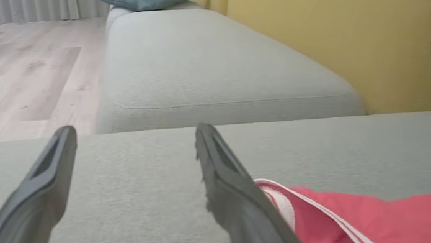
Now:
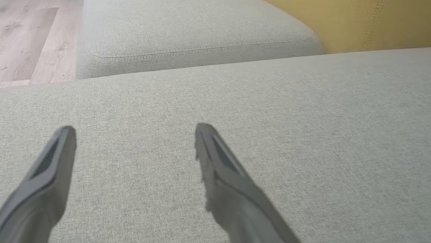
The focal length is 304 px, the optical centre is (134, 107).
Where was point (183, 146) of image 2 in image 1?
[223, 238]
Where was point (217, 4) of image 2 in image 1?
[245, 53]
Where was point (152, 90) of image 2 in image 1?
[182, 156]
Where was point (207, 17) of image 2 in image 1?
[236, 68]
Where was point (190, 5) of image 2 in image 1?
[217, 54]
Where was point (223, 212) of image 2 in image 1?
on the gripper
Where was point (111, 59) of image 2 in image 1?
[135, 110]
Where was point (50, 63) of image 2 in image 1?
[70, 103]
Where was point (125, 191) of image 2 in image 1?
out of view
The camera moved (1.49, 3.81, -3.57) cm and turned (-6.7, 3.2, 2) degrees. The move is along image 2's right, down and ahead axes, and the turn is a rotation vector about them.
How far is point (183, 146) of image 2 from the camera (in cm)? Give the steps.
In image 1: (223, 238)
Lens distortion: small
Corrected for the turn = (223, 238) rotated by (6.7, -3.2, -2) degrees = (205, 193)
Disparity in y = 193 - 146 = 47 px
Pixels from centre = 193 - 107 = 86 px
Depth = (focal length * move down - pixels from centre * move ahead) / disparity = (304 * 3.81 - 86 * (-3.57)) / 47 = (1158.24 - (-307.02)) / 47 = 1465.26 / 47 = 31.2 cm
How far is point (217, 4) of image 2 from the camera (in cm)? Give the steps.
In image 1: (245, 53)
Lens distortion: small
Corrected for the turn = (245, 53) rotated by (6.7, -3.2, -2) degrees = (226, 13)
Disparity in x = 226 - 217 = 9 px, too small to triangulate
Depth by eye ~ 79.6 cm
